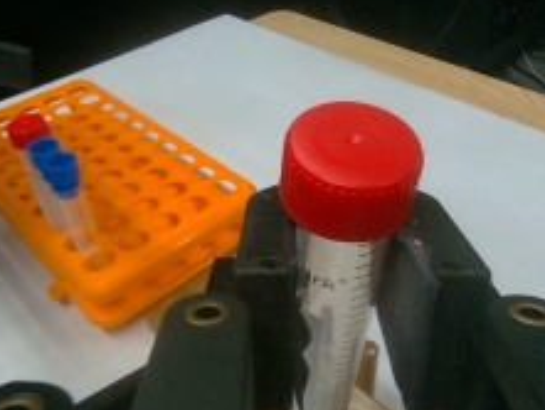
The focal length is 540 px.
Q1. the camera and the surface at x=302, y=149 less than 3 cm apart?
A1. no

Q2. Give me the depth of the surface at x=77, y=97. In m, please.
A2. about 0.461 m

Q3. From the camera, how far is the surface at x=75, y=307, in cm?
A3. about 34.0 cm

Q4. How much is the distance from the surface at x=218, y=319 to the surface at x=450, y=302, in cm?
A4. about 3.1 cm

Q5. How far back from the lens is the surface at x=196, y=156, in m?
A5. about 0.372 m

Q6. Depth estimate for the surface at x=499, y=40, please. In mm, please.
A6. about 1723 mm

